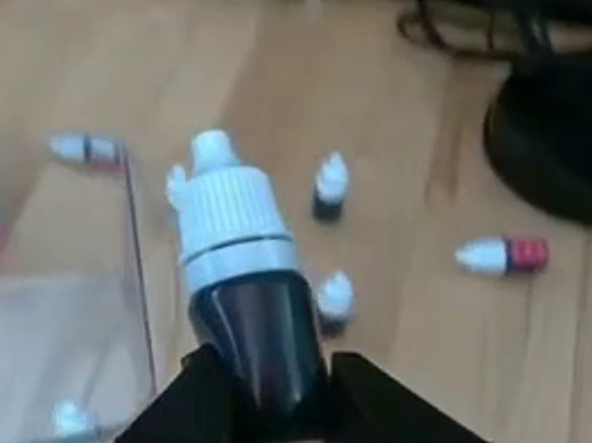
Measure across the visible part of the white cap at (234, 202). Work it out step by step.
Actual span ≈ 1.5 cm
Endpoints: (179, 216), (272, 194)
Span in pixels = √((272 − 179)² + (216 − 194)²) = 96 px
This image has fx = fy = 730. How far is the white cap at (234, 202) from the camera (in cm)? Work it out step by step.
Depth = focal length × actual span ÷ span in pixels = 730 × 1.5 ÷ 96 = 11.4 cm
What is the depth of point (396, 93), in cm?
50.3
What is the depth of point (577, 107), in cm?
44.6
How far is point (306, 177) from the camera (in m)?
0.47
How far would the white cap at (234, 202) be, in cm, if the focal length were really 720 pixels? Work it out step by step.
Depth = focal length × actual span ÷ span in pixels = 720 × 1.5 ÷ 96 = 11.2 cm
